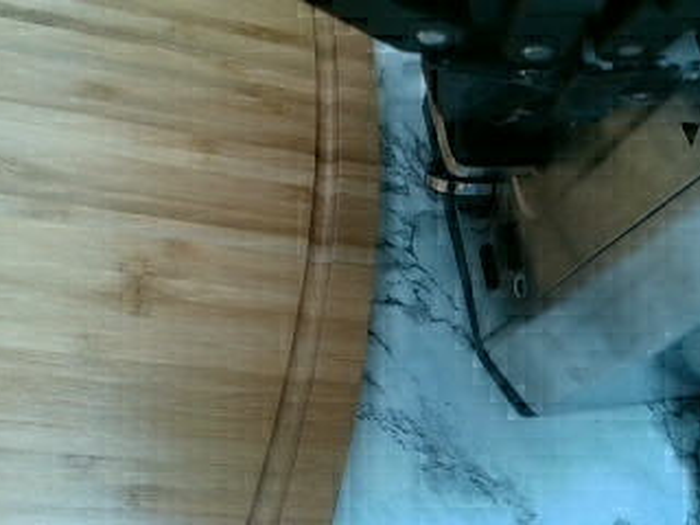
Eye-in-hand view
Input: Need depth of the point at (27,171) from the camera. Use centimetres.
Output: 23.7
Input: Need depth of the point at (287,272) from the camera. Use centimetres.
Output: 24.1
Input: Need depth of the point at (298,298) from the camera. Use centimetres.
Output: 23.8
